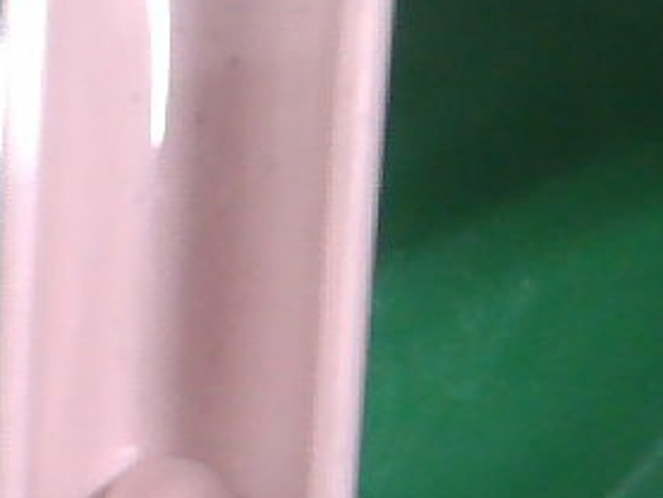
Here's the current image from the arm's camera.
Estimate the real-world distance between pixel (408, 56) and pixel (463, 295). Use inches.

About 1.6 in apart.

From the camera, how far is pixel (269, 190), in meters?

0.117 m or so.

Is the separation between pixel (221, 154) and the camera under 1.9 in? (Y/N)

N

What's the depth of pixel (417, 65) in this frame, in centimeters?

The camera is 18.0 cm from pixel (417, 65).

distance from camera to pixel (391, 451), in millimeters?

The depth is 207 mm.

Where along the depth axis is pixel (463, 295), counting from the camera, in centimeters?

Its depth is about 19.5 cm.

